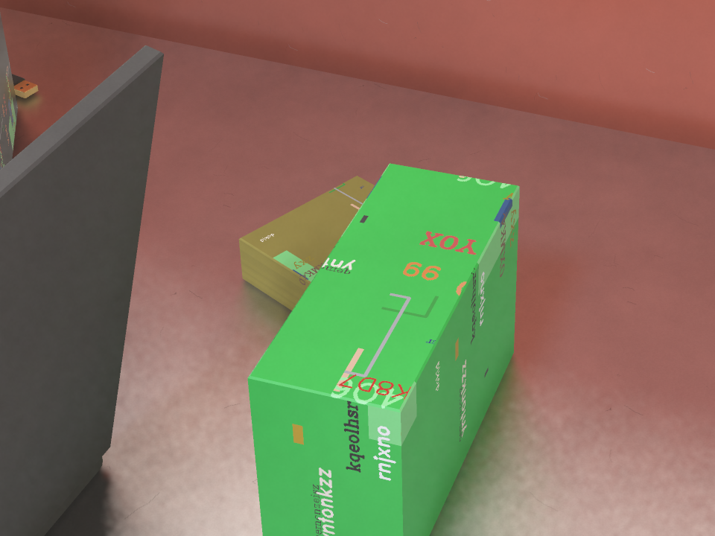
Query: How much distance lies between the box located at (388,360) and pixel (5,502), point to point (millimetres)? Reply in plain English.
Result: Straight line: 163 mm.
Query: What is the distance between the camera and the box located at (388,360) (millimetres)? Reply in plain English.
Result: The camera is 612 mm from the box located at (388,360).
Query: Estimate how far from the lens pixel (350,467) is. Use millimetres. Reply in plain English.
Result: Looks like 616 mm.
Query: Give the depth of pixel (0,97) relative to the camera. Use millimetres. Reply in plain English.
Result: 907 mm, roughly.
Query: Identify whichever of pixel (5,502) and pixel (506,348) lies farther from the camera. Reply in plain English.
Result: I think pixel (506,348).
